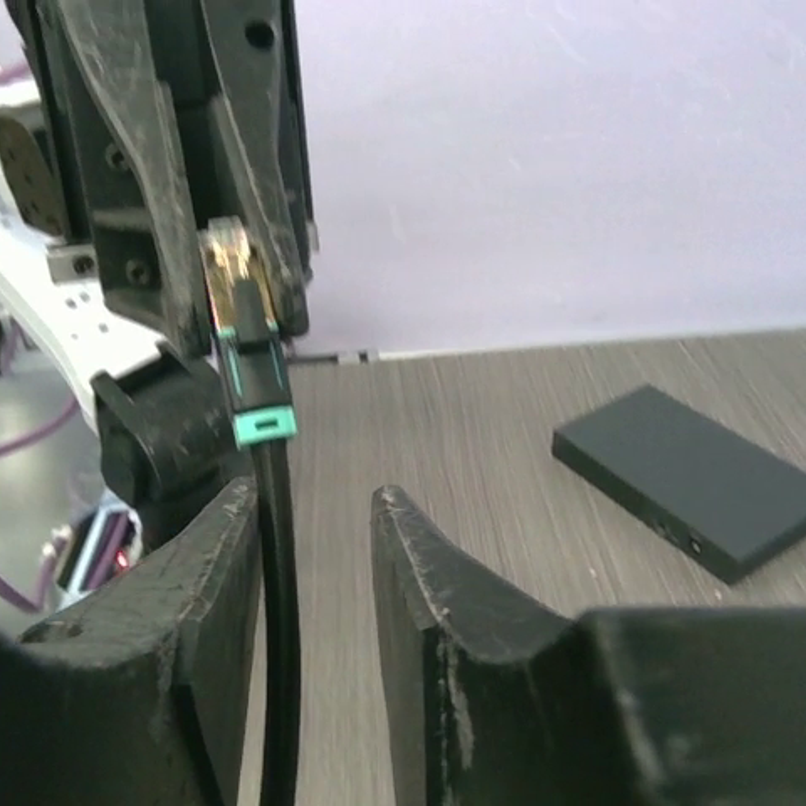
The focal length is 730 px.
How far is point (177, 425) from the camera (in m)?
0.411
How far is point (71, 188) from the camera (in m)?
0.209
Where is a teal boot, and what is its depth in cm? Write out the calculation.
Location: (261, 422)
Opposite edges: (233, 430), (294, 420)
Size in the image = √((294 − 233)² + (430 − 420)²) = 62 px
Actual size ≈ 1.1 cm
Depth = focal length × actual size ÷ size in the image = 730 × 1.1 ÷ 62 = 13.0 cm
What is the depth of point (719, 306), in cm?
73.2
